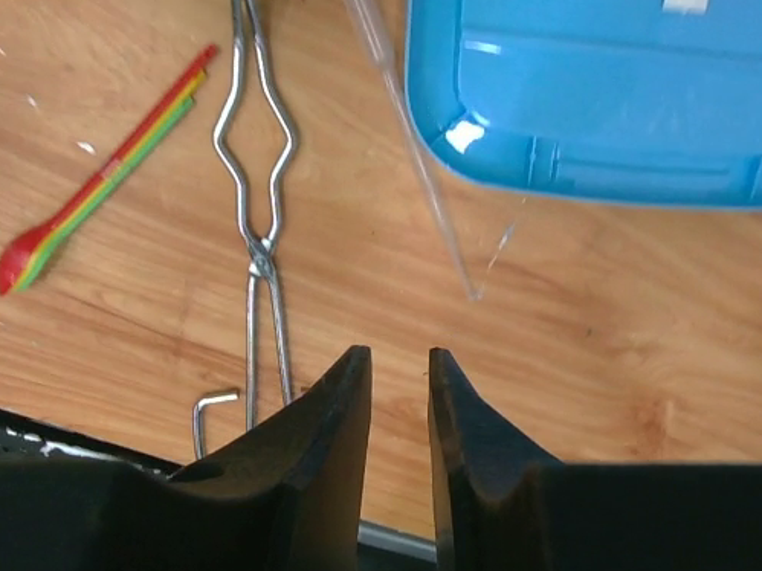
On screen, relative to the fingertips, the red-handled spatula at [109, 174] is higher.
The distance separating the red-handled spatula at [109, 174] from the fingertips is 0.179 m.
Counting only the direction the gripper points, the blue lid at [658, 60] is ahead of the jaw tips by 0.164 m.
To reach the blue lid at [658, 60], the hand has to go right.
